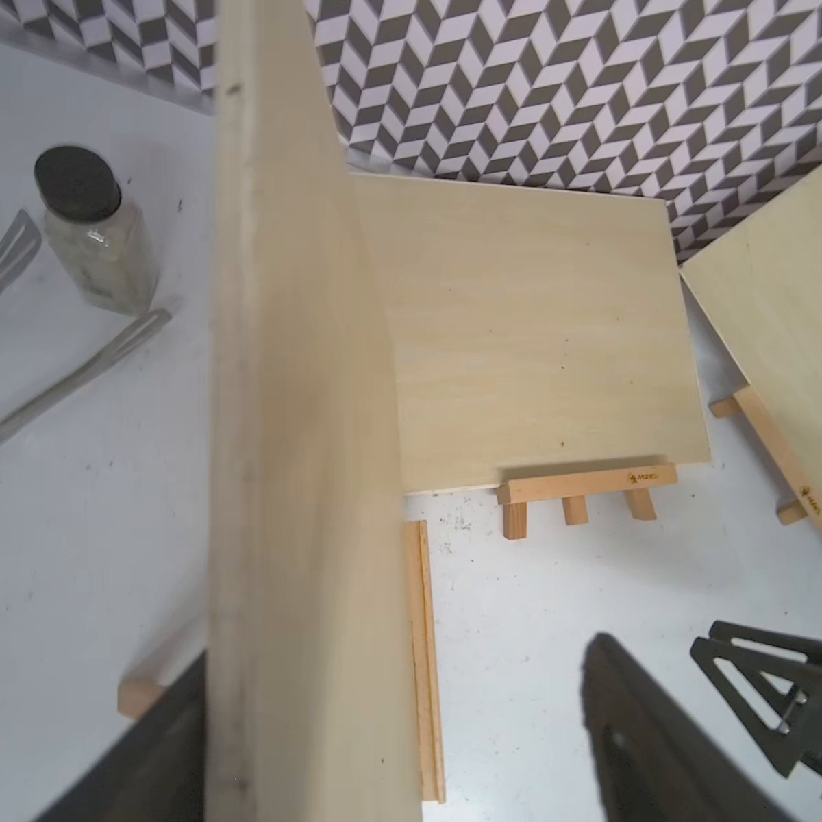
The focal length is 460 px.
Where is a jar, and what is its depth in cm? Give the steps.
Location: (93, 220)
Opposite edges: (56, 253), (137, 206)
Apparent size = √((137 − 56)² + (253 − 206)²) = 94 px
True size ≈ 6.5 cm
Distance = focal length × true size ÷ apparent size = 460 × 6.5 ÷ 94 = 31.8 cm
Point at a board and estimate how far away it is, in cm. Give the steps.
Location: (527, 281)
Opposite edges: (513, 186), (553, 472)
Apparent size = √((553 − 513)² + (472 − 186)²) = 289 px
True size ≈ 28.9 cm
Distance = focal length × true size ÷ apparent size = 460 × 28.9 ÷ 289 = 46.0 cm
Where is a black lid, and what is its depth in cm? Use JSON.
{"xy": [75, 178], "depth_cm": 30.3}
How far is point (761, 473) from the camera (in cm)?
62.1
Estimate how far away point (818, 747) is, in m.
0.271
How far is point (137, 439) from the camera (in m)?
0.387
